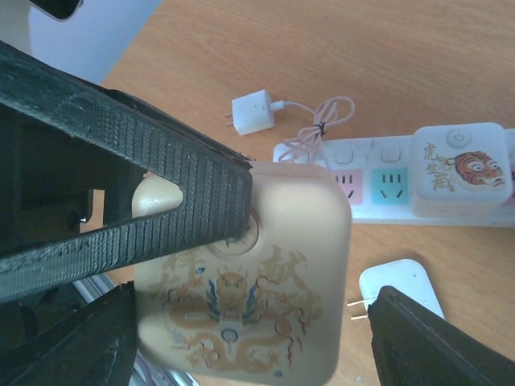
the white power strip at (368,166) L/R of the jaws	right
the white power strip at (368,166) along-axis offset from the fingertips	202 mm
